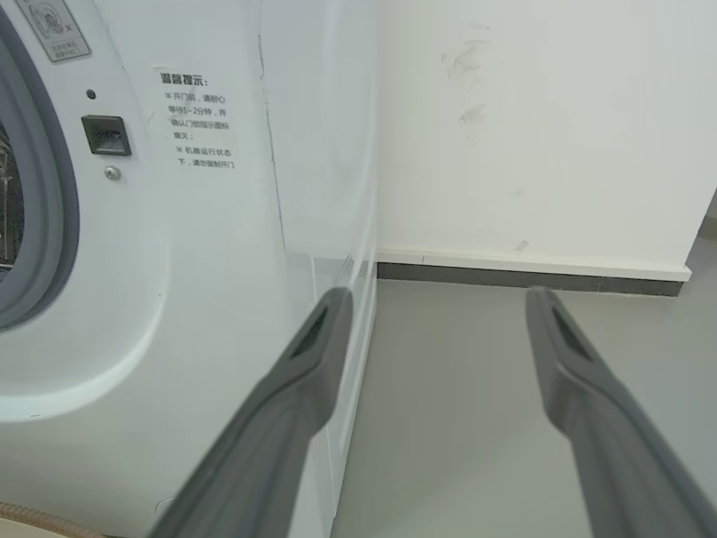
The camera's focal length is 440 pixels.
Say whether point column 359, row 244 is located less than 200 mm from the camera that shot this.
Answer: no
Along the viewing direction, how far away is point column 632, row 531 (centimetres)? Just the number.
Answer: 5.6
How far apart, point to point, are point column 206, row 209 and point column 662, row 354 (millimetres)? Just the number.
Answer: 855
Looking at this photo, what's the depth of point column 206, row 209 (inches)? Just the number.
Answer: 10.7
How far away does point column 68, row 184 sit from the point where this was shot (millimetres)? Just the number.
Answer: 305
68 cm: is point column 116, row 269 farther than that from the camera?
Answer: no
